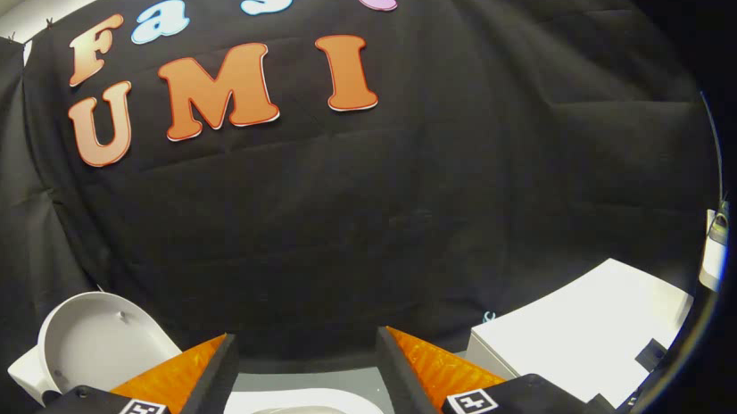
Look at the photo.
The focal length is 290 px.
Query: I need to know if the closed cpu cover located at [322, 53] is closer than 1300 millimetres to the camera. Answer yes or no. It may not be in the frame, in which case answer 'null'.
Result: null
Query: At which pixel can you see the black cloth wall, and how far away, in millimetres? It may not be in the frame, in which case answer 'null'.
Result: [403, 209], 1052 millimetres
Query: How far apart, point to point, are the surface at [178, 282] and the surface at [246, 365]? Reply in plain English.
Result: Between the surface at [178, 282] and the surface at [246, 365], the distance is 492 millimetres.
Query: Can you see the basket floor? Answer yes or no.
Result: No
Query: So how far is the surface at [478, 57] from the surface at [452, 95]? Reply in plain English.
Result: The real-world distance between the surface at [478, 57] and the surface at [452, 95] is approximately 301 millimetres.
